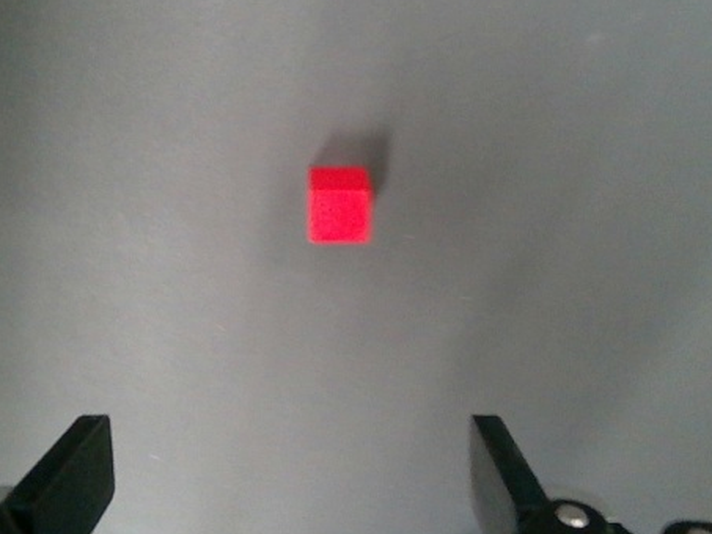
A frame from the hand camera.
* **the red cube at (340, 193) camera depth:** 0.341 metres
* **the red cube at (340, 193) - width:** 0.035 metres
